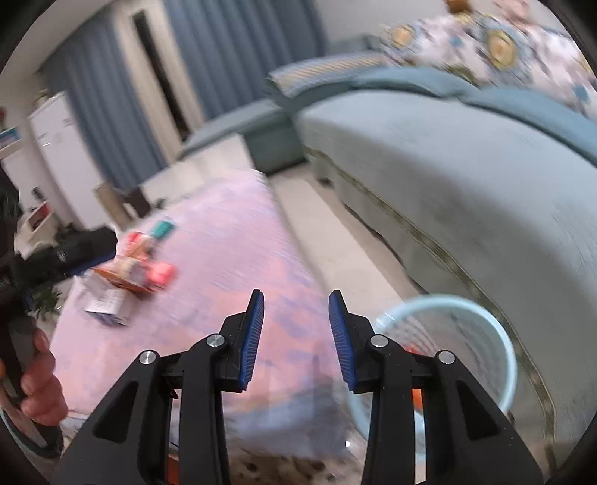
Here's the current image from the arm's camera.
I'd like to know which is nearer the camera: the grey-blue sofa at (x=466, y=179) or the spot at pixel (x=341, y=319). The spot at pixel (x=341, y=319)
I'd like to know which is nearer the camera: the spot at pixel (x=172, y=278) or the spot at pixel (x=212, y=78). The spot at pixel (x=172, y=278)
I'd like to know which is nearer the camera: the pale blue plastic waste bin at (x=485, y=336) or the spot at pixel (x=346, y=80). The pale blue plastic waste bin at (x=485, y=336)
